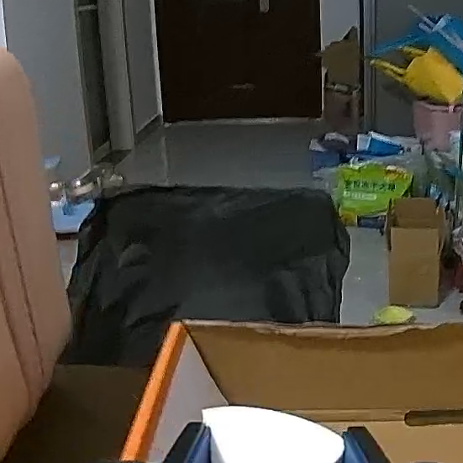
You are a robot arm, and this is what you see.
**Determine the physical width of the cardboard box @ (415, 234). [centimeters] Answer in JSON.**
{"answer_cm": 16.9}

